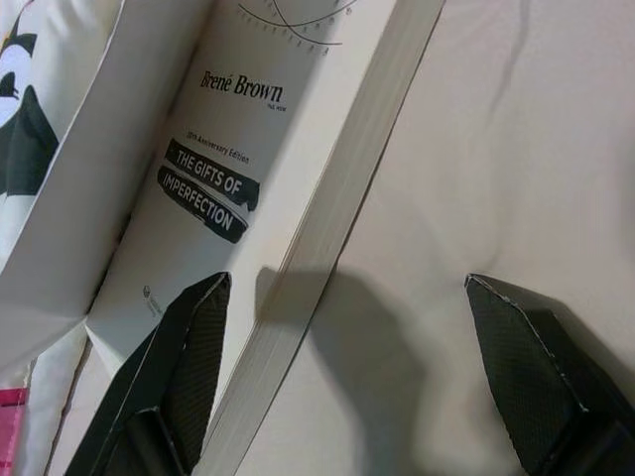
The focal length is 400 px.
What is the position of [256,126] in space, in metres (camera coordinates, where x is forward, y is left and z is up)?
(0.133, 0.019, 0.037)

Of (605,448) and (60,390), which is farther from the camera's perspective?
(60,390)

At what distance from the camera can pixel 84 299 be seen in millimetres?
180

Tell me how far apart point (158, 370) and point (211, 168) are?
3.43 inches

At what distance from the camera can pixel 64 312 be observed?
17.3 cm

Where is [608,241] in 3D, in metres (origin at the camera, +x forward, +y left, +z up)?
(0.090, -0.064, 0.000)

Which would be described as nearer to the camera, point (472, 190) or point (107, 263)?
point (472, 190)

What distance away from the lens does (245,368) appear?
113mm

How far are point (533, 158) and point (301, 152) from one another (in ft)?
0.195

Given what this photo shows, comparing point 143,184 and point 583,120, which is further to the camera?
point 143,184

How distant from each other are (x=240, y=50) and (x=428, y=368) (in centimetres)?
12.4

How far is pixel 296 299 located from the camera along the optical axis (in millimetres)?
114

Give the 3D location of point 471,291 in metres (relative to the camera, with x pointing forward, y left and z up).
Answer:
(0.100, -0.038, -0.013)

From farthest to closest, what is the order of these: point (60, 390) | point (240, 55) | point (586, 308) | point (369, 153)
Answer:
point (60, 390), point (240, 55), point (369, 153), point (586, 308)

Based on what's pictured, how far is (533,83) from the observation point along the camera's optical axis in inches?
4.06

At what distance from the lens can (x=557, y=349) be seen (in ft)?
0.239

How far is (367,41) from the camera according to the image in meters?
0.107

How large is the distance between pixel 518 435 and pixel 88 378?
0.210 metres

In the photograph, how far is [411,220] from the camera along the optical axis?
0.386 feet

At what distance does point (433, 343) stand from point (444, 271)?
1.9cm

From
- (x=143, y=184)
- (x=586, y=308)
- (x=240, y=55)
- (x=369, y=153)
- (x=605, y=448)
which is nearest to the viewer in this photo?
(x=605, y=448)

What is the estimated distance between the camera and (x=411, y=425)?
10.5 cm

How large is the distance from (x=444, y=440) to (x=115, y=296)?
134 millimetres
